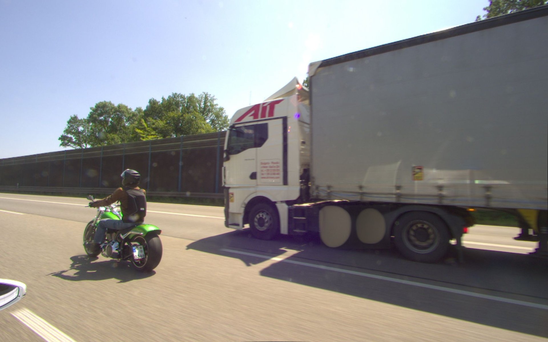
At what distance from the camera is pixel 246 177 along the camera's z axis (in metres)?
7.40

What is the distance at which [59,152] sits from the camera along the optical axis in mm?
33757

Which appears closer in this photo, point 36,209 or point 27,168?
point 36,209

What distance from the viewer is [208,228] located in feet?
29.0

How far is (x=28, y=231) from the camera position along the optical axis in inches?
317

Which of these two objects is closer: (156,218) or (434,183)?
(156,218)

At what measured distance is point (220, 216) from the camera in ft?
38.8

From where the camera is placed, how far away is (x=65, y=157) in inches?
1295

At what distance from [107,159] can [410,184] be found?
29606mm

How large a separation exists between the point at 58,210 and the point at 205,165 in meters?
9.12

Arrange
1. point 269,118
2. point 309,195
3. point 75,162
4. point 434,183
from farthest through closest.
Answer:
point 75,162
point 269,118
point 309,195
point 434,183

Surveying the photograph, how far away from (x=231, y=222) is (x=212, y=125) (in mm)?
56366

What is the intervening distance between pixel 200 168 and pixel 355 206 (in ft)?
50.8

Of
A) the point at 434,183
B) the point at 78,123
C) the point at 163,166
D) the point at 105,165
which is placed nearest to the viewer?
the point at 434,183

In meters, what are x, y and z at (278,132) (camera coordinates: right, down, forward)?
(0.09, -1.03, 6.81)

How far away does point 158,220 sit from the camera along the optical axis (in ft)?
14.8

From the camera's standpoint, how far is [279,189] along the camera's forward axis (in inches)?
268

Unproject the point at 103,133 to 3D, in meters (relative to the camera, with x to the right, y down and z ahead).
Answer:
(-45.67, -11.02, 74.71)

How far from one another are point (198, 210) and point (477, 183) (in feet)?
39.7

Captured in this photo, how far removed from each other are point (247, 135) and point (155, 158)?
732 inches

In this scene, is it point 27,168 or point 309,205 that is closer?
point 309,205

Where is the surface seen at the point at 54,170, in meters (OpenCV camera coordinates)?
(-26.84, -0.67, 34.14)

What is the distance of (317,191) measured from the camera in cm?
802
